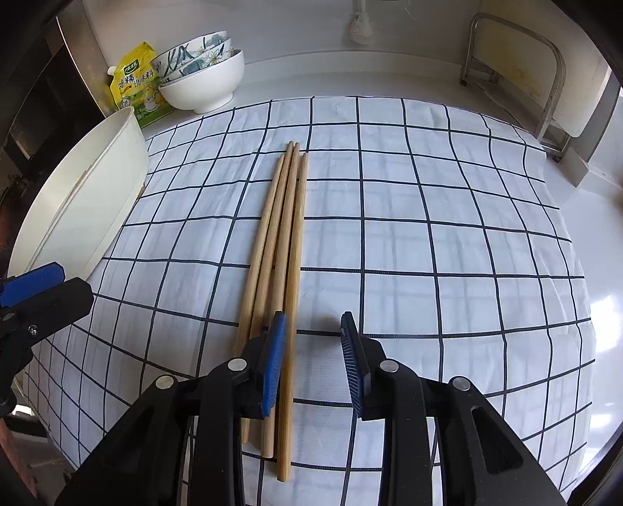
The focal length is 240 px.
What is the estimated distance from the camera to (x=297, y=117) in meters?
0.214

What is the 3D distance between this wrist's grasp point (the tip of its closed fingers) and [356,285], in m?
0.037

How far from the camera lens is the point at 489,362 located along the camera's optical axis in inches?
4.18

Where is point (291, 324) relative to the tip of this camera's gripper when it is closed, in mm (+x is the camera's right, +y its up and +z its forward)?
(-13, 4, 1)

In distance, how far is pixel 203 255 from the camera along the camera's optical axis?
160mm

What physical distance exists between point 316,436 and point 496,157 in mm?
286

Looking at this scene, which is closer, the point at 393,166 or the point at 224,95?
the point at 393,166

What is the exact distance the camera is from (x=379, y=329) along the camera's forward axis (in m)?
0.127

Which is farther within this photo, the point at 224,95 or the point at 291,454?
the point at 224,95

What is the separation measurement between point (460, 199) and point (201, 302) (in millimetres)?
205

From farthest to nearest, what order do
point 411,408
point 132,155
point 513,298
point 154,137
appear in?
point 154,137, point 132,155, point 513,298, point 411,408

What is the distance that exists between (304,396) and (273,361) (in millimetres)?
46

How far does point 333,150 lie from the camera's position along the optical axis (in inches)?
7.72

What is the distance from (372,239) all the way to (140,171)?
247 millimetres

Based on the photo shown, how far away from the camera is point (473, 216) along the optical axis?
0.494ft

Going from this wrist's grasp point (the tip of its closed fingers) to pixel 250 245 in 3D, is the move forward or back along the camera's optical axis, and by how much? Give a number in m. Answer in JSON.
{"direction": "forward", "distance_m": 0.032}

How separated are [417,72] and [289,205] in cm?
37.9

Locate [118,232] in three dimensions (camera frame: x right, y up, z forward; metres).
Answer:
(-0.206, 0.035, 0.190)

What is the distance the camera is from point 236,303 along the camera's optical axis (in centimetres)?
14.3

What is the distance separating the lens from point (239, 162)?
20.6cm

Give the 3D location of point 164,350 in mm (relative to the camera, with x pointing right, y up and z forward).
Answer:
(-100, -57, 131)

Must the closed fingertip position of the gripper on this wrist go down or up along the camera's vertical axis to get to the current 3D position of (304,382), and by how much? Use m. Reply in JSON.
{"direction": "down", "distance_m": 0.026}

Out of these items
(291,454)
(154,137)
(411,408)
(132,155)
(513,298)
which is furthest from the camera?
(154,137)

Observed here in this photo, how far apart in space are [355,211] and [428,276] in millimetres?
67

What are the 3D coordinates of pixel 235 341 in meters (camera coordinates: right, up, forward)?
(-0.046, -0.045, 0.131)

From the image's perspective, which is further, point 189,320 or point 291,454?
point 189,320

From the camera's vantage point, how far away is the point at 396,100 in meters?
0.191
